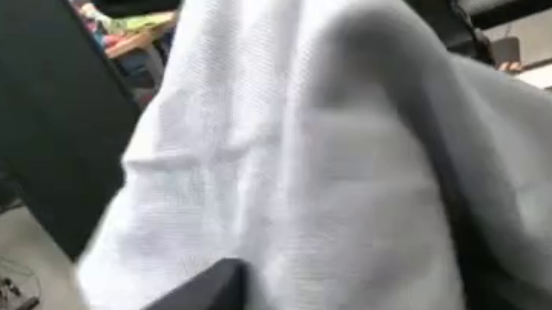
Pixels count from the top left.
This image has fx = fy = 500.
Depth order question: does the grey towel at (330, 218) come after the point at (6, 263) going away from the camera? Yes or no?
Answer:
no
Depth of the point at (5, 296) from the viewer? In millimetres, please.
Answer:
3010 mm or so.
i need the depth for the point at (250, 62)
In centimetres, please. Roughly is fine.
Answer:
11 cm or so.
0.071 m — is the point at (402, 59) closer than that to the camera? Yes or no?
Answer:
no
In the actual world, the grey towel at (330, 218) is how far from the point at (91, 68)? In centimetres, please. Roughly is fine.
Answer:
Around 187 cm, point to point.
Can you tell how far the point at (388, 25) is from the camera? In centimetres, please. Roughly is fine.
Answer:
Around 9 cm.
